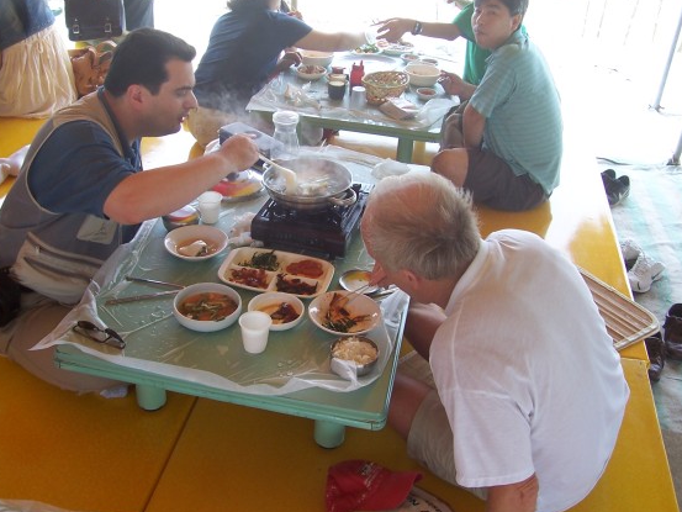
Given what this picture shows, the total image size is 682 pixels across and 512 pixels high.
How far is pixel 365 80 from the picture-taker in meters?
4.01

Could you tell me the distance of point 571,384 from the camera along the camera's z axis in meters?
1.66

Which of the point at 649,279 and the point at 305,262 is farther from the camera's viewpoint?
the point at 649,279

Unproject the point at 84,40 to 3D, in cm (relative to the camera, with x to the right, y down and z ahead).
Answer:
(-229, -193, 536)

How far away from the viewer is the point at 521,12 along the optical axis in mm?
3544

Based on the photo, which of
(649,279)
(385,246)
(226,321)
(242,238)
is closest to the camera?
(385,246)

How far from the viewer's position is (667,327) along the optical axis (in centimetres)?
349

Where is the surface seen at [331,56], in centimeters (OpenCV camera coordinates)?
(-8, -152, 461)

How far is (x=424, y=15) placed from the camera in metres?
8.20

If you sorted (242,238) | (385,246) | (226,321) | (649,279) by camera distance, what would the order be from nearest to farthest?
(385,246), (226,321), (242,238), (649,279)

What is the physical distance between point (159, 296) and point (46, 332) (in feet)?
1.95

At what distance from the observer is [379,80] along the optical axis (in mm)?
4080

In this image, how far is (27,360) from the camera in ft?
8.15

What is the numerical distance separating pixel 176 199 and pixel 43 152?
53 cm

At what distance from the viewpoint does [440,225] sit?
1654 mm

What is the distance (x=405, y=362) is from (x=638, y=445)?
97 centimetres

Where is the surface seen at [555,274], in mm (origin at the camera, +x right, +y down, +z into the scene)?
(603, 52, 1742)

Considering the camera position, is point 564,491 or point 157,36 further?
point 157,36

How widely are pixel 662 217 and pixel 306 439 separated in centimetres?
361

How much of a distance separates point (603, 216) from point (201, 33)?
5180 mm

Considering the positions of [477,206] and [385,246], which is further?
[477,206]

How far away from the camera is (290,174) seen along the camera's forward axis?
8.47 ft

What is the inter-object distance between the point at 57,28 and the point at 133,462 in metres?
4.13
